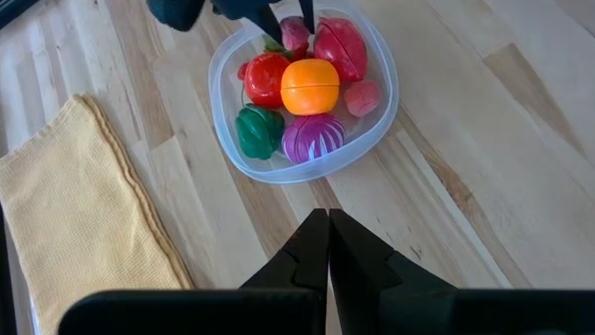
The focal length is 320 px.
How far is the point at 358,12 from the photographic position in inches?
12.42

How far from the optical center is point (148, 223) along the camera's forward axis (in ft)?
1.068

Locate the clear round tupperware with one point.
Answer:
(382, 117)

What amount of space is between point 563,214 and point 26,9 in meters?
0.701

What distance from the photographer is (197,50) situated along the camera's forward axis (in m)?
0.362

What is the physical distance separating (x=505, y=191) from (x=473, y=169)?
28 millimetres

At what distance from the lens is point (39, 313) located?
0.339m

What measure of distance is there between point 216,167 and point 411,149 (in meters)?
0.184

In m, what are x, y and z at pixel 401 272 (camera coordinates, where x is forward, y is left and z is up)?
(0.063, -0.021, -0.021)

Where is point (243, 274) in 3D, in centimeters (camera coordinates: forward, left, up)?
(29.0, 4.8, -9.7)

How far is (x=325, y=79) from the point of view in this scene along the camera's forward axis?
27.2 centimetres

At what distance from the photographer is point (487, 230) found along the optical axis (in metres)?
0.242

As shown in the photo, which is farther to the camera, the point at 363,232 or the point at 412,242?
the point at 412,242

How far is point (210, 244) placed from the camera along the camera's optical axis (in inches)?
12.04

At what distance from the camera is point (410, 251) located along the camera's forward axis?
25.5 cm

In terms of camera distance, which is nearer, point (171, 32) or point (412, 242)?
point (412, 242)

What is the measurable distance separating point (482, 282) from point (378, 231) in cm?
8.4

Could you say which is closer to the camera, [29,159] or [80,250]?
[80,250]
